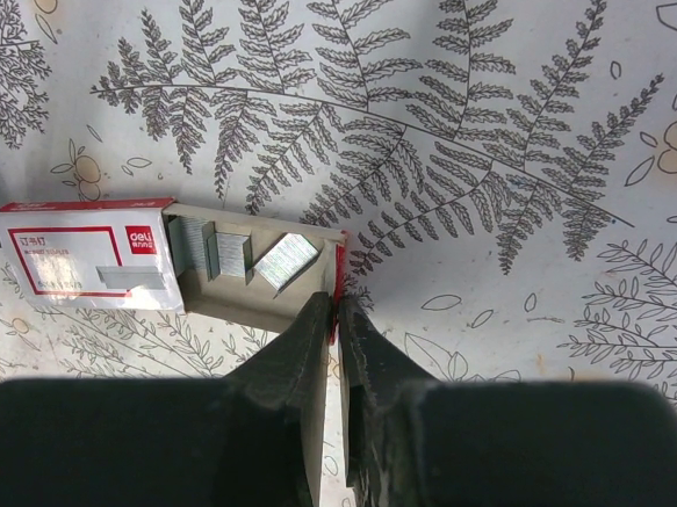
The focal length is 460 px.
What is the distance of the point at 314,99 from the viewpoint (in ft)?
0.418

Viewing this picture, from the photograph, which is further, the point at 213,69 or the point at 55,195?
the point at 55,195

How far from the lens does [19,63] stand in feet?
0.480

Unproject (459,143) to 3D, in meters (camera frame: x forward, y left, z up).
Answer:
(0.123, -0.033, 0.030)

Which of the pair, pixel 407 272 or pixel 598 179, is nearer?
pixel 598 179

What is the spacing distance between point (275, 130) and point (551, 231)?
0.084 m

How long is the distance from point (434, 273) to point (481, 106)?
0.050m

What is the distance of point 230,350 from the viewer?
0.175m

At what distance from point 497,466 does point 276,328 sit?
0.437 ft

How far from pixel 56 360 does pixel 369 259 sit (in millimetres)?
159

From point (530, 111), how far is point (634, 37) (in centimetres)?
2.6

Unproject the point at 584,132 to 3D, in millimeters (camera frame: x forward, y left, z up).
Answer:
(114, -62, 30)

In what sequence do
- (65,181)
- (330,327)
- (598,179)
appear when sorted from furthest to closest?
(65,181) > (330,327) > (598,179)

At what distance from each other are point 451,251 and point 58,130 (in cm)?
13.7

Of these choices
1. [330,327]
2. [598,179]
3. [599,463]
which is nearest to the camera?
[599,463]

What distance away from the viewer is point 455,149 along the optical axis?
123 mm

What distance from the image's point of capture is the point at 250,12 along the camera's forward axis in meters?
0.122

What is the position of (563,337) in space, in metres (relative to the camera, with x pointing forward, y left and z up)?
(0.138, -0.068, -0.025)

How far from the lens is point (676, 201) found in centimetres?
11.5

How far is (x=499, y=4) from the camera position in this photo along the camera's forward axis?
107mm

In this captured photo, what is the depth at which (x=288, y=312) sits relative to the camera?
161 mm

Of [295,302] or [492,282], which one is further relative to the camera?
[295,302]

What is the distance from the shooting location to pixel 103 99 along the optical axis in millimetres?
144
